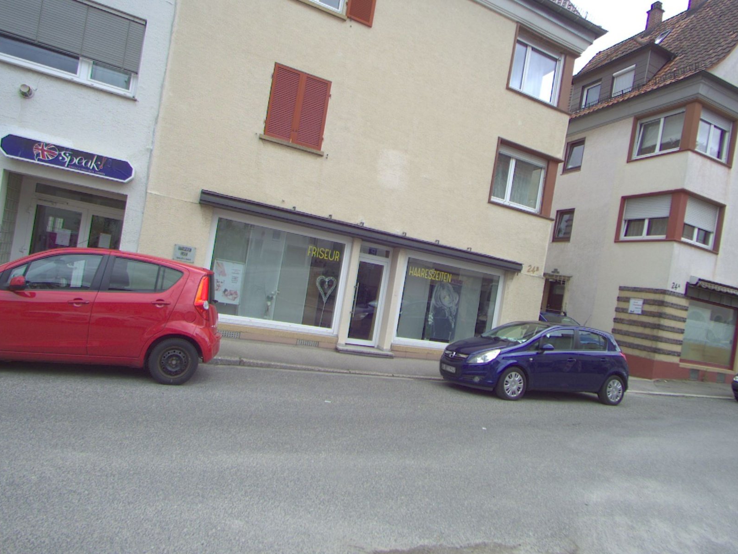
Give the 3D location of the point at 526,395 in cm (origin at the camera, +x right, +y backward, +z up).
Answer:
(301, -859, -219)

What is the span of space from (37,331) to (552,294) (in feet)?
60.9

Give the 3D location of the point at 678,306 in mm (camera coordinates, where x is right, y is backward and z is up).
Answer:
(10222, -14765, -938)

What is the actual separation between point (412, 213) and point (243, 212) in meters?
3.96

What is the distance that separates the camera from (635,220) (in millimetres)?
16463

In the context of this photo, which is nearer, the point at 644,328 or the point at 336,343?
the point at 336,343

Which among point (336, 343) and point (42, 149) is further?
point (336, 343)

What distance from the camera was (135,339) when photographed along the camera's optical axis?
5.66 meters

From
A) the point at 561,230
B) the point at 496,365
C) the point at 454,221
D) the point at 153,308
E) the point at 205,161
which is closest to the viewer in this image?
the point at 153,308

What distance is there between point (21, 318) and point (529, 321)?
11.1 metres

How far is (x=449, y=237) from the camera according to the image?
37.6 feet

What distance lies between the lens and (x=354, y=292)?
35.9 feet

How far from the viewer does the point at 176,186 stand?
9.12m

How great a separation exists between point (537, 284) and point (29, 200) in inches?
474

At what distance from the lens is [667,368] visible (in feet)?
48.2

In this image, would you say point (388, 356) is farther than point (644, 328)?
No

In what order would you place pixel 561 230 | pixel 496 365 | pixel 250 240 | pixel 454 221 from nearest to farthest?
pixel 496 365 < pixel 250 240 < pixel 454 221 < pixel 561 230

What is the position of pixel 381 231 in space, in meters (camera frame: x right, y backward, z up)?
(0.30, -10.75, 1.03)

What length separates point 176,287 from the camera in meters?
7.06

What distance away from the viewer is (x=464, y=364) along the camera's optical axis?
8056 millimetres

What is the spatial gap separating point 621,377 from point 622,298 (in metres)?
8.12

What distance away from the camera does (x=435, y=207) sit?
11270mm

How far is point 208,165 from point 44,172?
278 centimetres
